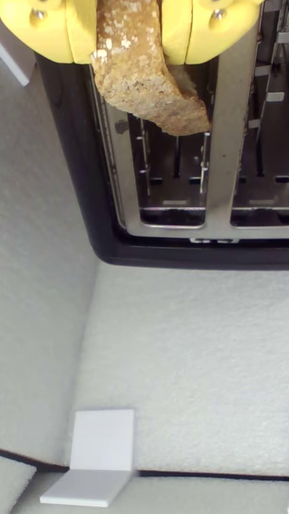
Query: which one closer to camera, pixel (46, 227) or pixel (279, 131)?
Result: Pixel (279, 131)
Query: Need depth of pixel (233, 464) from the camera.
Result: 40.3cm
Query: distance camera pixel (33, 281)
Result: 48.4cm
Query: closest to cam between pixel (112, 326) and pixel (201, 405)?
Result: Pixel (201, 405)
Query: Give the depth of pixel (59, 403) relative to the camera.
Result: 48.4cm
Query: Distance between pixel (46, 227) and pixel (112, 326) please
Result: 15.1cm
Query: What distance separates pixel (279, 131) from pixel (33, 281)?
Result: 29.9cm
